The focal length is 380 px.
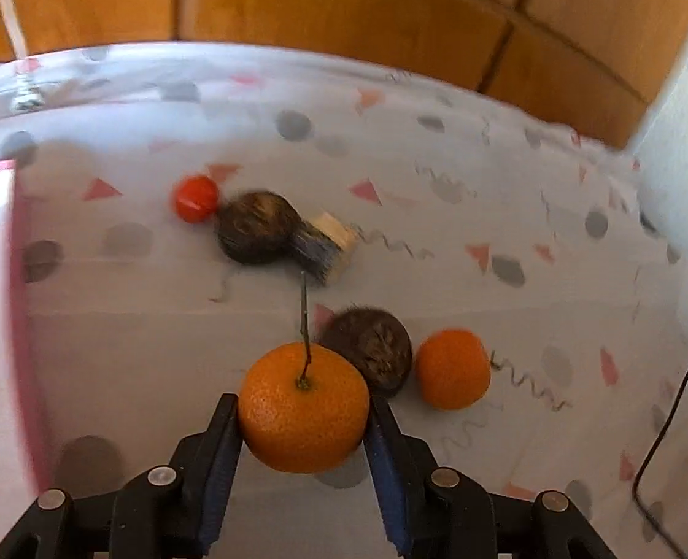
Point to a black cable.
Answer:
(664, 428)

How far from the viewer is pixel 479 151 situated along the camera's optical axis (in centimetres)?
34.6

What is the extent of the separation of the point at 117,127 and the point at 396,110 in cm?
23.8

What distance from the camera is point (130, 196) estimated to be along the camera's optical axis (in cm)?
20.5

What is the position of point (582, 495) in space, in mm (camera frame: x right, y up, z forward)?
(144, -120, 161)

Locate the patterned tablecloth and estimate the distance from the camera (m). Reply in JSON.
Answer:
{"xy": [428, 246], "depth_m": 0.253}

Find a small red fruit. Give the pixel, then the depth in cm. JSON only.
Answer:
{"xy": [196, 197], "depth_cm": 19.2}

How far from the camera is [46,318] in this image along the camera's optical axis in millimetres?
139

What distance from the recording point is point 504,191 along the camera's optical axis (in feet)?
1.080

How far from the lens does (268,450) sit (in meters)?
0.096

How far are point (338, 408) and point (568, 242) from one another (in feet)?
1.073

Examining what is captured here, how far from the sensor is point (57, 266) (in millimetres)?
158

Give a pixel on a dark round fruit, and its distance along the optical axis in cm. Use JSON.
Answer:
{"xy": [375, 348], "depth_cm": 16.4}

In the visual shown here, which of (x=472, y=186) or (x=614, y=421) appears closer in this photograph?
(x=614, y=421)

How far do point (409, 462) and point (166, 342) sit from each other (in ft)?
0.402

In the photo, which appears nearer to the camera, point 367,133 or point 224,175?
point 224,175

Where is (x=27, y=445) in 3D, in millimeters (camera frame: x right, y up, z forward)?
(-103, -54, 82)

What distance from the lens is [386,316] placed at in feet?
0.581

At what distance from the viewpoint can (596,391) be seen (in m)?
0.218

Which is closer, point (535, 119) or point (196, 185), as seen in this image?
point (196, 185)

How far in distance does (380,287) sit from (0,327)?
0.206 metres
